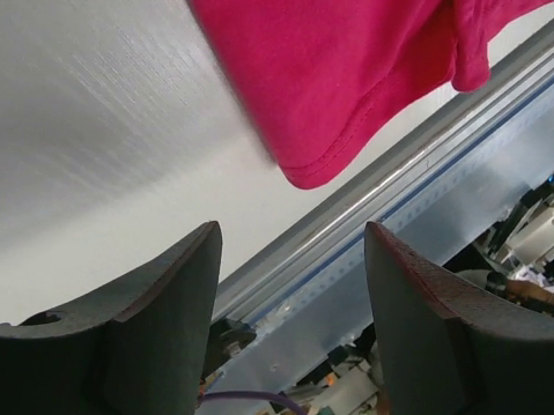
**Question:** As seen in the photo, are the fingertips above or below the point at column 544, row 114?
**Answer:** In the photo, the fingertips are below the point at column 544, row 114.

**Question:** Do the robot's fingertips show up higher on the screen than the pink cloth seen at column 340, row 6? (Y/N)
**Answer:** N.

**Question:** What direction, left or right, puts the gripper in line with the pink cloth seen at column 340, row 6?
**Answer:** Right, that's it.

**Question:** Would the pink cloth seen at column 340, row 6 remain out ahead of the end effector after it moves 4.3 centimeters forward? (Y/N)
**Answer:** Y

